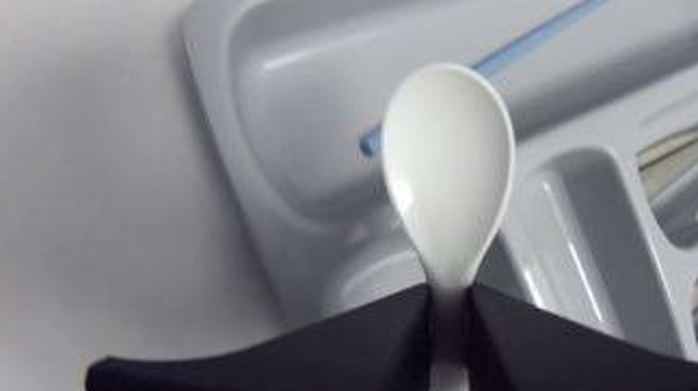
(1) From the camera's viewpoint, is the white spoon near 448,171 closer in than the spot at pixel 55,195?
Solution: yes
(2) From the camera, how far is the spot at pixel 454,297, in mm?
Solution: 92 millimeters
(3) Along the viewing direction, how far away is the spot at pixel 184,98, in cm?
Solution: 17.1 centimeters
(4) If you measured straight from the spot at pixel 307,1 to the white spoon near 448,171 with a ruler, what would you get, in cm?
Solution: 9.3 centimeters
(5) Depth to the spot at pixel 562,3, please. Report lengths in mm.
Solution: 208 millimeters
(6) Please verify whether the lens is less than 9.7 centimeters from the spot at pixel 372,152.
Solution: no
